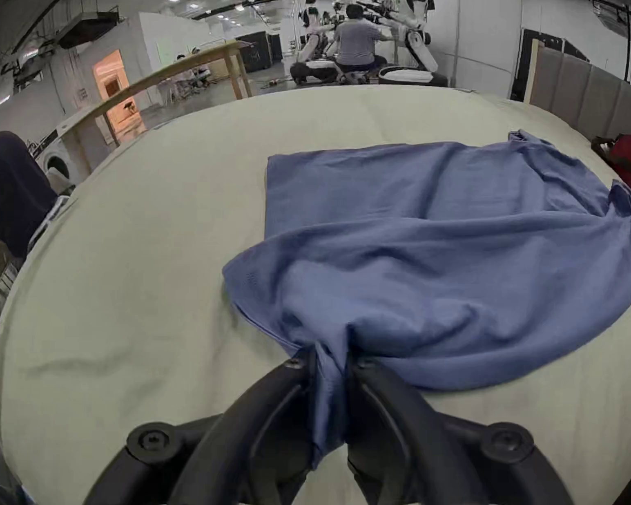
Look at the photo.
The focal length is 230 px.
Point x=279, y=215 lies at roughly 9.2 in from the camera.
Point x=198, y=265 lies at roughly 8.0 in from the camera.
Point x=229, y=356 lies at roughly 5.8 in from the camera.
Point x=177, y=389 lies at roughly 5.1 in from the camera.
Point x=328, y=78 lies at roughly 106.4 in from the camera.
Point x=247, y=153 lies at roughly 13.9 in from the camera.
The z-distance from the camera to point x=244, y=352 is 5.8 in.
